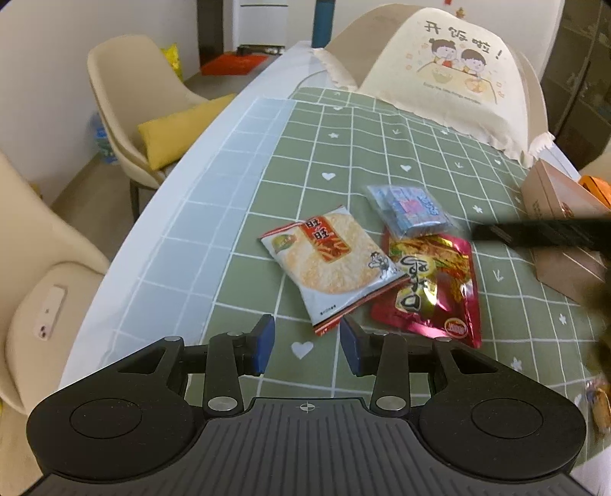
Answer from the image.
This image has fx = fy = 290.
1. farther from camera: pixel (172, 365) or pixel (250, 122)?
pixel (250, 122)
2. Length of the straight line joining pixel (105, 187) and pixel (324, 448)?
68.8 inches
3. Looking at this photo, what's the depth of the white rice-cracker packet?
8.6 inches
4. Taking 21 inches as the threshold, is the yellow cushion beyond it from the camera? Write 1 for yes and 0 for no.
1
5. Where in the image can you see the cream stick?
not in this picture
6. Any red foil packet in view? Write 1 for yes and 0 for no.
1
